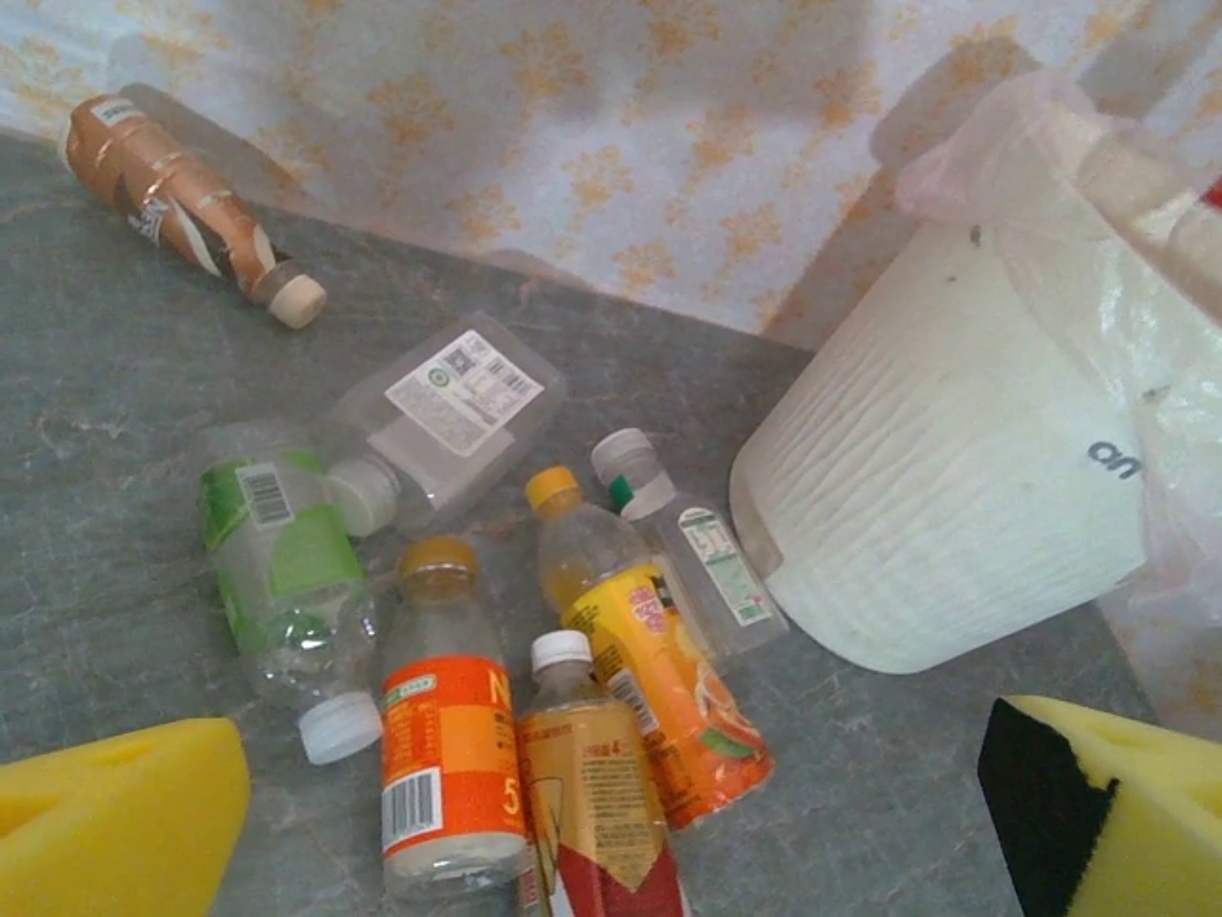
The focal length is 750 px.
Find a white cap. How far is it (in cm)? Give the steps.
Pixel: (346, 725)
Edge pixels: (327, 702), (353, 753)
Apparent span = √((353 - 327)² + (753 - 702)²) = 57 px
Actual span ≈ 2.5 cm
Distance from the camera = focal length × actual span / apparent span = 750 × 2.5 / 57 = 32.9 cm
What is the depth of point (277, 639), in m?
0.313
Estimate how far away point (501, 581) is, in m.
0.436
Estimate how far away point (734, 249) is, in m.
0.639
